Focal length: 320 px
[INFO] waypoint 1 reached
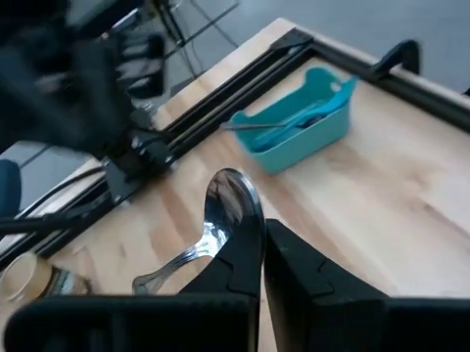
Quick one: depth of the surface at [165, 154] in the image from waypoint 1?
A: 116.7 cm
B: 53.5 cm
B: 53.5 cm
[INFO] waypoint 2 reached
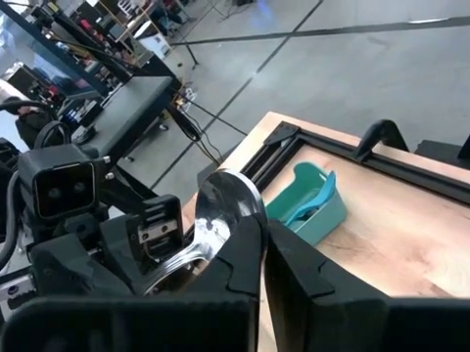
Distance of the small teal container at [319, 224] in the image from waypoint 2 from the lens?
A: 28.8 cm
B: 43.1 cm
B: 43.1 cm
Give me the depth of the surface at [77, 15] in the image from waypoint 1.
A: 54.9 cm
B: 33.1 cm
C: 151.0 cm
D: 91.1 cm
D: 91.1 cm
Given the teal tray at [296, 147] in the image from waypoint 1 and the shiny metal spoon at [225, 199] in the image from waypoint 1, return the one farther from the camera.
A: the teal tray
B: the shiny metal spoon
A: the teal tray
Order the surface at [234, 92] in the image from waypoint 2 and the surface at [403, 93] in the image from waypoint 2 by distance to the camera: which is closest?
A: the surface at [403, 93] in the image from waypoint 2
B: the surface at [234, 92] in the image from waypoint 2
A: the surface at [403, 93] in the image from waypoint 2
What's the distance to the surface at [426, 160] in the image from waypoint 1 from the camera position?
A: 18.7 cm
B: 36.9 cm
B: 36.9 cm
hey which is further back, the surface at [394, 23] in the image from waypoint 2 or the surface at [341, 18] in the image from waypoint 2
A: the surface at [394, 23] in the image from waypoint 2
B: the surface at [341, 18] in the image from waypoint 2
B: the surface at [341, 18] in the image from waypoint 2
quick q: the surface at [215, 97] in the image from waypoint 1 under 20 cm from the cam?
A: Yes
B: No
B: No
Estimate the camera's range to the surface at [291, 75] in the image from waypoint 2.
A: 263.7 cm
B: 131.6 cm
A: 263.7 cm
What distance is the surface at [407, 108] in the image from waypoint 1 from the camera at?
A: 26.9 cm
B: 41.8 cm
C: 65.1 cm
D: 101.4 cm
B: 41.8 cm
